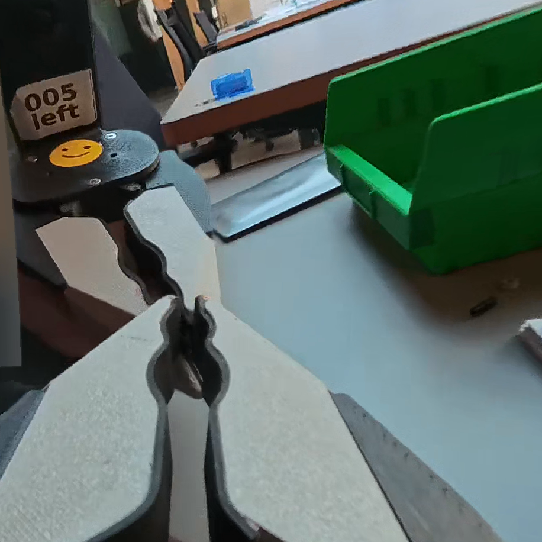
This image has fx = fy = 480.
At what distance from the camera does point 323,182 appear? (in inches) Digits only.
20.9
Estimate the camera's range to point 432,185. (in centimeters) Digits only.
30.5
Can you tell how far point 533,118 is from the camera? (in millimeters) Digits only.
295
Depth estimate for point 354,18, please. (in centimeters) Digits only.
130.2
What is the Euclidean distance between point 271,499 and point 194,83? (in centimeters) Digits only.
111.8
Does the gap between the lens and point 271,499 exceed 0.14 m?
nope
